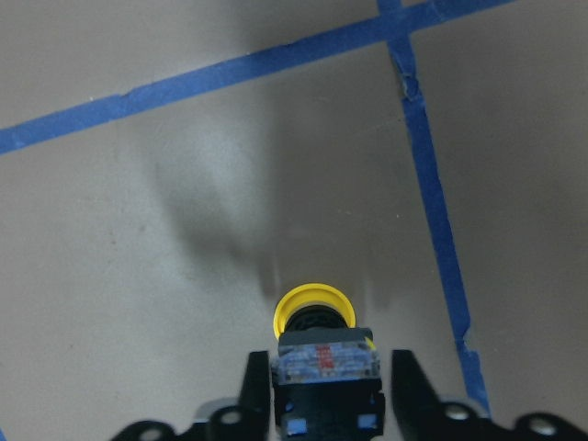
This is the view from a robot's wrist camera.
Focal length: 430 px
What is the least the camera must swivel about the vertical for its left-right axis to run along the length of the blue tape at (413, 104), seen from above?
Around 74°
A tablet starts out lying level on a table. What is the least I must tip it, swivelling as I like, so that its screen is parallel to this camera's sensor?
Around 12°
